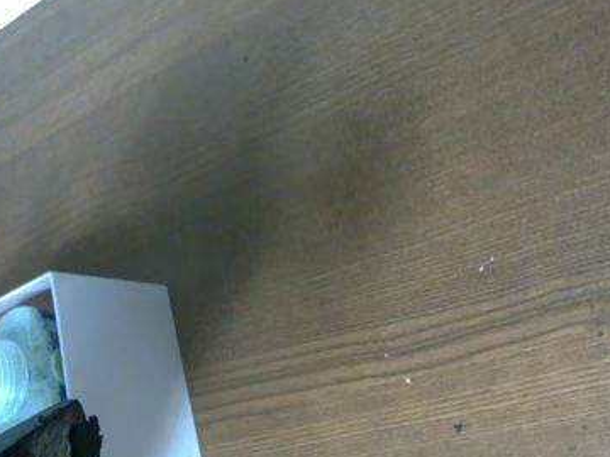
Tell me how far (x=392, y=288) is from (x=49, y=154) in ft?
1.128

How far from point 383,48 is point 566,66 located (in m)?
0.114

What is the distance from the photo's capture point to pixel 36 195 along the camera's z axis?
0.499 metres

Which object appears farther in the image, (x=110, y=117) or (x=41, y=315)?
(x=110, y=117)

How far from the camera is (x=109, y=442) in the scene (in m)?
0.310

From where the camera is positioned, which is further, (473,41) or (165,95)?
(165,95)

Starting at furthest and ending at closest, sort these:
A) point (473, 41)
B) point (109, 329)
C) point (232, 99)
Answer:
point (232, 99) → point (109, 329) → point (473, 41)

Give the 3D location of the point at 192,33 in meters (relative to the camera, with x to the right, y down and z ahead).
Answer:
(-0.087, -0.153, 0.438)

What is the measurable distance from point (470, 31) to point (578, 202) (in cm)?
12.2

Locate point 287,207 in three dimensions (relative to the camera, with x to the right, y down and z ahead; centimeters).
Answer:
(-1.1, -1.4, 36.4)

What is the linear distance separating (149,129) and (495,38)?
26.8 centimetres

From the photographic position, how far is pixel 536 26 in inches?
11.81

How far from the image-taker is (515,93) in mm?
299

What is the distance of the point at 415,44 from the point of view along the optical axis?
1.104 feet

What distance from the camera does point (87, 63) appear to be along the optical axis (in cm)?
49.8

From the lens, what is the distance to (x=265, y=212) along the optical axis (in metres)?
0.372

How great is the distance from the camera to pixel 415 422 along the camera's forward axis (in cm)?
29.5

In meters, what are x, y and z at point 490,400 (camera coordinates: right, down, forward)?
(0.097, 0.089, 0.277)

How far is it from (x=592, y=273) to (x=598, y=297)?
1.2cm

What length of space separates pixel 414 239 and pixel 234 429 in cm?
16.7

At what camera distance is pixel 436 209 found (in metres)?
0.311

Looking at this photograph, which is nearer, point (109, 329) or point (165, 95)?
point (109, 329)

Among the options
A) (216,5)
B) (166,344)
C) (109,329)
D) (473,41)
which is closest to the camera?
(473,41)
